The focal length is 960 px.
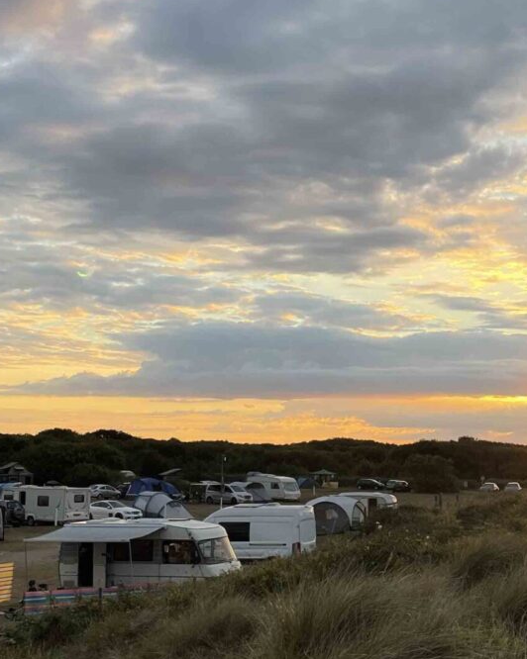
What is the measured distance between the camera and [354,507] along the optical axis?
40539mm

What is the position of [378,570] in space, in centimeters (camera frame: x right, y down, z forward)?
(153, 322, 1249)

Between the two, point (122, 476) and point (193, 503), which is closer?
point (193, 503)

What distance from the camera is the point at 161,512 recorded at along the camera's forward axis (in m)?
44.2

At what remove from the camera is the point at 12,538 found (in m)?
47.3

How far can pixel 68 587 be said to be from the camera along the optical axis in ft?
75.7

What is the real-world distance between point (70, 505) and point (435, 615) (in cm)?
4727

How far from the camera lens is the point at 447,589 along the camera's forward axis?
30.0 ft

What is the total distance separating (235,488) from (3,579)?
113 ft

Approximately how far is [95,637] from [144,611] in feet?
6.27

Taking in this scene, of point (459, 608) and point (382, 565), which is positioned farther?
point (382, 565)

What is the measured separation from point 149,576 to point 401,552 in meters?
10.9

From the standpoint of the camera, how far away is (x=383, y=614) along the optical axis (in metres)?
7.23

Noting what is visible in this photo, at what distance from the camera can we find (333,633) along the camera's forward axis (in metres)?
6.98

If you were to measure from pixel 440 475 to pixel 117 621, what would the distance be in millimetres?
62718

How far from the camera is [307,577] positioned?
1152cm

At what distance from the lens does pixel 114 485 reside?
74302 millimetres

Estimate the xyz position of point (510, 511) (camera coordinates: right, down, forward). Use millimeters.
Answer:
(7302, 5428, 27639)

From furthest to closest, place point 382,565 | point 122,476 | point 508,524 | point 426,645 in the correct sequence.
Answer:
point 122,476, point 508,524, point 382,565, point 426,645

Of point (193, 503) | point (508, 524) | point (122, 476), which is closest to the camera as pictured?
point (508, 524)

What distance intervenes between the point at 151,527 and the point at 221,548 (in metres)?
1.80

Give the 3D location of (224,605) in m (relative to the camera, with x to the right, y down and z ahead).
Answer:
(-0.46, 3.36, 11.55)
